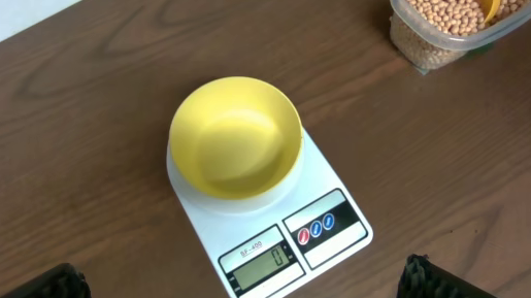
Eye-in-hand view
Project the fingertip-to-white scale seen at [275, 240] vector onto the approach axis: how long is it, in inches? No need to be exact. Reply in plain English.
Close to 7 inches.
Does the end effector need a leftward or rightward shift to align with the white scale? Reply in plain English.
Should be right.
